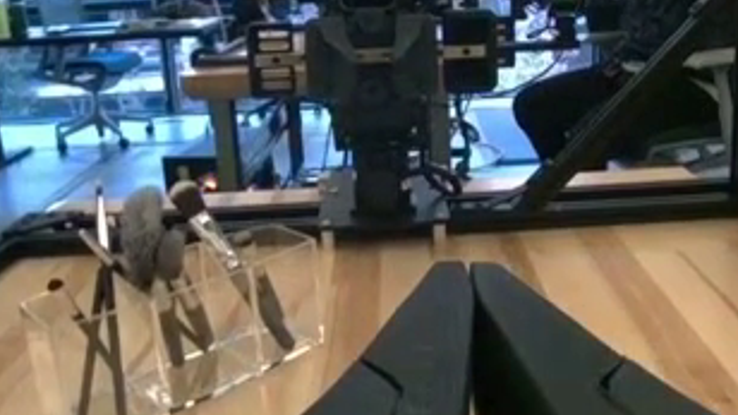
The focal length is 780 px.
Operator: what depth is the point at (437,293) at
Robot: approx. 9.5 cm
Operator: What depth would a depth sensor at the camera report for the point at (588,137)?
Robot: approx. 73.8 cm
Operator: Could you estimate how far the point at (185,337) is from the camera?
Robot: approx. 50.4 cm
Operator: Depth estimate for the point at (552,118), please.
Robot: approx. 257.6 cm
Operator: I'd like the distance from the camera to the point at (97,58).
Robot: approx. 415.6 cm
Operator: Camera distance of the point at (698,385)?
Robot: approx. 48.1 cm
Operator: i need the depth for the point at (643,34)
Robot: approx. 229.8 cm
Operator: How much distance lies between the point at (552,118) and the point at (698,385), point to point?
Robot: approx. 217.4 cm
